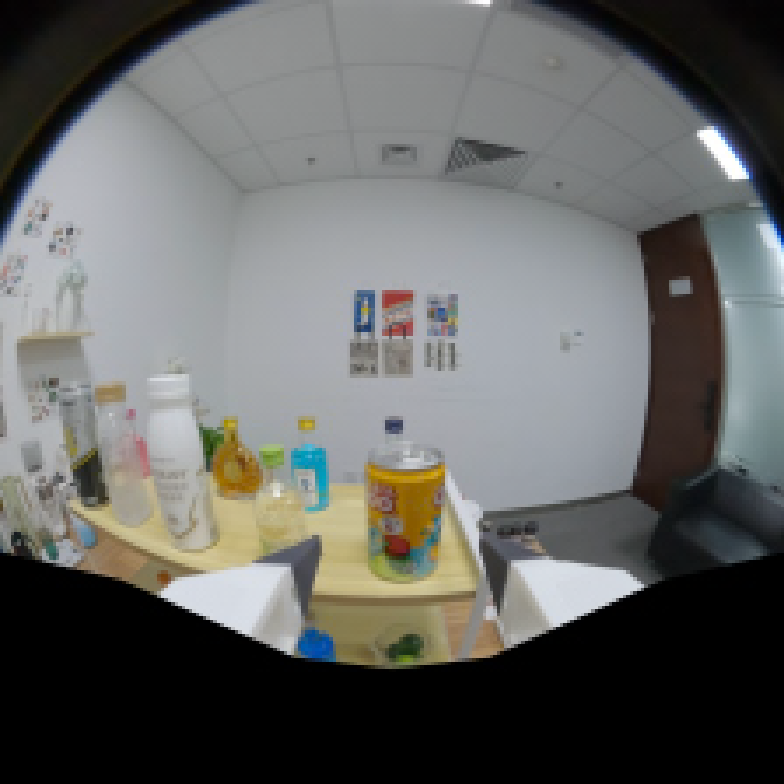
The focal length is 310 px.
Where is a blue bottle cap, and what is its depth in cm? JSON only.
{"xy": [393, 425], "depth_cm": 30.0}
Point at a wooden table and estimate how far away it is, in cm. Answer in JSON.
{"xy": [351, 572], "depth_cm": 20.5}
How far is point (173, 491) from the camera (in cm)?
18.4
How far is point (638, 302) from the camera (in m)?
1.965
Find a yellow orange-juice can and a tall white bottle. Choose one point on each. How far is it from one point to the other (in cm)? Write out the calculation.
Yellow orange-juice can: at (404, 512), depth: about 18.3 cm
Tall white bottle: at (176, 463), depth: about 18.6 cm
Offset in the image plane: about 17.3 cm
Depth offset = 18.6 - 18.3 = 0.3 cm
Straight-line distance = sqrt(offset in the image plane^2 + depth offset^2) = sqrt(17.3^2 + 0.3^2) = 17.3 cm
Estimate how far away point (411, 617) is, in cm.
32.2
